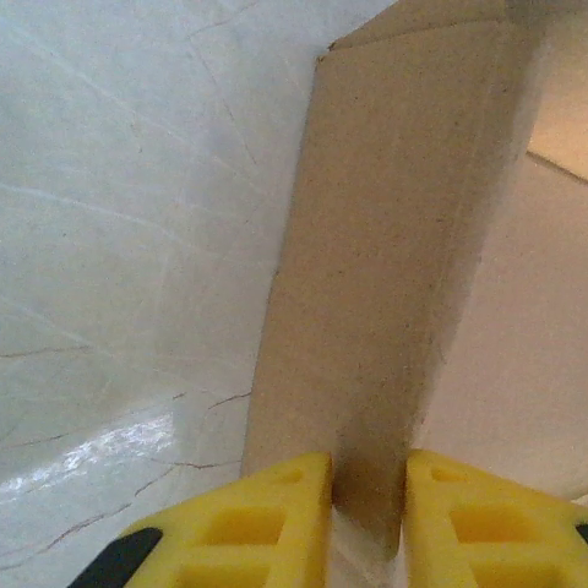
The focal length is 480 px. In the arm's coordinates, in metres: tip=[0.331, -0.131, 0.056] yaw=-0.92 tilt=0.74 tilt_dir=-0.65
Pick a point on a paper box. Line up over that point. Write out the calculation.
Paper box: at (422, 339)
Where the gripper would land: (365, 477)
Offset right in the picture ≈ 0.003 m
Offset up in the picture ≈ 0.030 m
Picture right, in the arm's axes = (cos(yaw), sin(yaw)) = (cos(-0.92), sin(-0.92)) = (0.606, -0.796)
Picture up, in the arm's axes = (-sin(yaw), cos(yaw)) = (0.796, 0.606)
Move = offset right · picture right + offset up · picture up = 0.003 · (0.606, -0.796) + 0.030 · (0.796, 0.606) = (0.026, 0.016) m
Target = tip + move = (0.331, -0.131) + (0.026, 0.016) = (0.357, -0.115) m
Distance to move = √(0.026² + 0.016²) = 0.031 m
Lined up before moving (within 0.02 m)? 0.031 ≥ 0.02, so no
